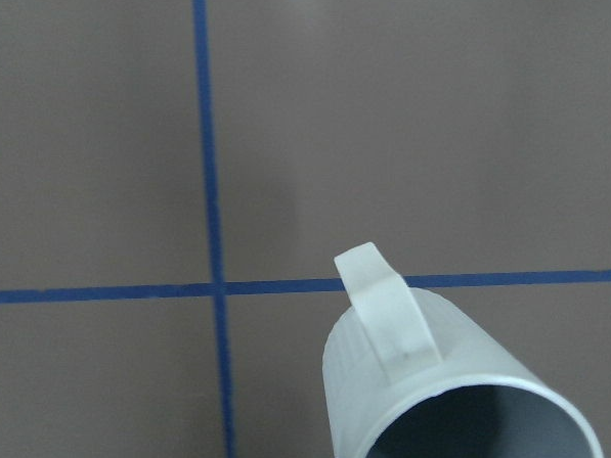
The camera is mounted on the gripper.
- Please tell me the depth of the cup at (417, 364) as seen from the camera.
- 15.4 centimetres
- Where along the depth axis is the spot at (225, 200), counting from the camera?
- 37.2 centimetres
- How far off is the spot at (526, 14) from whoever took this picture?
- 38.5 centimetres
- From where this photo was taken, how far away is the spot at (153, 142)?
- 37.4 centimetres
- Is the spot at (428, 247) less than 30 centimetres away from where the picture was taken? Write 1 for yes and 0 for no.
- 0
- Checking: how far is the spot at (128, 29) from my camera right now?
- 37.1 centimetres
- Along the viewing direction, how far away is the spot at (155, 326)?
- 37.3 centimetres
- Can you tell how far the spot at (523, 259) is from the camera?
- 39.0 centimetres
